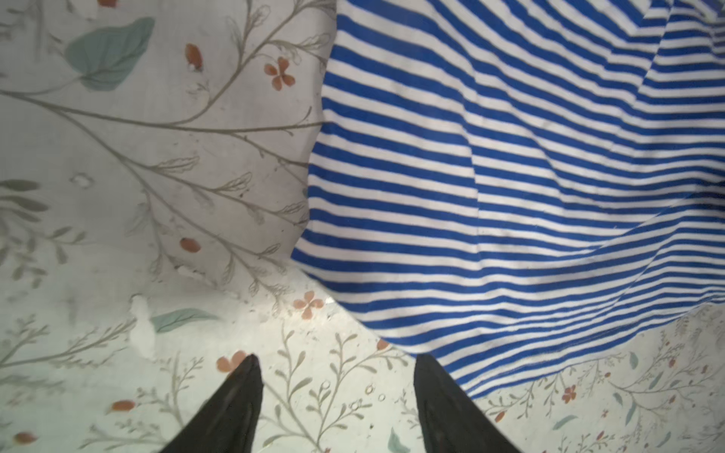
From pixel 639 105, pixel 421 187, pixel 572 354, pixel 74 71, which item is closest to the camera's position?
pixel 74 71

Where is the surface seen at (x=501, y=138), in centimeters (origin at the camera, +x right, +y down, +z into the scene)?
(8.8, -4.5, 14.0)

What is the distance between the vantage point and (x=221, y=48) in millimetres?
101

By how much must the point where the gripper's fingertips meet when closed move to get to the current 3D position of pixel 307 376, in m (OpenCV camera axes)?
(-0.019, 0.029, 0.048)

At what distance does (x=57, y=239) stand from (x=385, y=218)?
0.453 ft

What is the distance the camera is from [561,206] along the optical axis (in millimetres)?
164

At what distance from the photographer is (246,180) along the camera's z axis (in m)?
0.113

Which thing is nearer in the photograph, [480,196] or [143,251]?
[143,251]

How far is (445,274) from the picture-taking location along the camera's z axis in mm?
151

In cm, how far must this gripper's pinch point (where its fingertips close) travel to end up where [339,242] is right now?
5.6

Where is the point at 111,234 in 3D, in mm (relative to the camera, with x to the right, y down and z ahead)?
(-94, 4, 103)

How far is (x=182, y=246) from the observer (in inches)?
4.39

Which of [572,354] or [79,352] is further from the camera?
[572,354]

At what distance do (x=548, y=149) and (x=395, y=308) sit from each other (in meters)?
0.128

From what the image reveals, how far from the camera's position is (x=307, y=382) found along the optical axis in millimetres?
143

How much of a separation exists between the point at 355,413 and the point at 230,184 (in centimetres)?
14.6

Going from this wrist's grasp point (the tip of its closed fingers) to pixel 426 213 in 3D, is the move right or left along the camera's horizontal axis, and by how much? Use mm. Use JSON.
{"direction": "right", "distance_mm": 46}

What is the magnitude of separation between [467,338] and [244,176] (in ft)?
0.543

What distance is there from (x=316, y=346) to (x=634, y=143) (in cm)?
24.6

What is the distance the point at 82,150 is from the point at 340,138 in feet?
0.330

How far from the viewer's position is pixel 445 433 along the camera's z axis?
0.263 feet

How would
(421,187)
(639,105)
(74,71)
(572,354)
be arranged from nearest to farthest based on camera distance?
(74,71) → (421,187) → (639,105) → (572,354)

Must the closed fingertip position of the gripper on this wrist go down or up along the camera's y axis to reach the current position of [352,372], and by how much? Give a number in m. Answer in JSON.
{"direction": "down", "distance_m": 0.031}

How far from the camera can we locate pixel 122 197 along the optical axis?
0.334ft

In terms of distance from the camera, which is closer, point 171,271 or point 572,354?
point 171,271

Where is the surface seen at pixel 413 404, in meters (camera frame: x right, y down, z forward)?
(0.047, 0.112, 0.169)

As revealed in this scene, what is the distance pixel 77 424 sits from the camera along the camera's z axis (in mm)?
114
